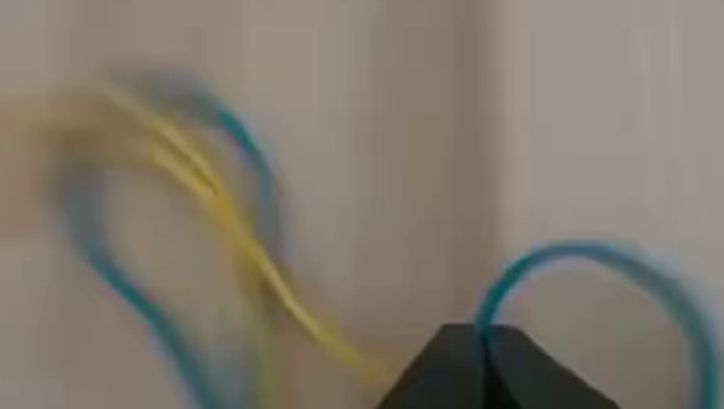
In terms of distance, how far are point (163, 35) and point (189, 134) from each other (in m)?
0.020

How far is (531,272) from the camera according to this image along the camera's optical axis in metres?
0.131

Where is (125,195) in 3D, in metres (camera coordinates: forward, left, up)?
(0.150, 0.040, 0.002)

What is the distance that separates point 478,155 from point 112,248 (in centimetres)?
6.4

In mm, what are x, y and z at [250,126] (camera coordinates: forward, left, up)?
(147, 19, 13)

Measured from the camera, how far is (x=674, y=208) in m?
0.128

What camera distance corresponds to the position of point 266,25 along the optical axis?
0.151 metres

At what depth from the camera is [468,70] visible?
0.460ft

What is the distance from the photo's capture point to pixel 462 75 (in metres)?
0.140

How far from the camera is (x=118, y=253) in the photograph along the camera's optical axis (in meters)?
0.148

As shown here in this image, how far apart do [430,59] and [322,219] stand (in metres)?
0.032

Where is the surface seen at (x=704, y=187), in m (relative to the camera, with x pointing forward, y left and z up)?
(0.127, -0.052, 0.003)

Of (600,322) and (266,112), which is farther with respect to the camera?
(266,112)

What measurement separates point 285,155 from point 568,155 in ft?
0.153

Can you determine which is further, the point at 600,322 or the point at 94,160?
the point at 94,160

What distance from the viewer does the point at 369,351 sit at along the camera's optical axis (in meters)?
0.134

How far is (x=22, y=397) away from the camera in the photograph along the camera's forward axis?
147 millimetres

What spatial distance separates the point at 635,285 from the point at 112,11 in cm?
10.3

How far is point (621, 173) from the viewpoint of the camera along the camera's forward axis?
0.429 feet

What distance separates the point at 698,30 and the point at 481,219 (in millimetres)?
45
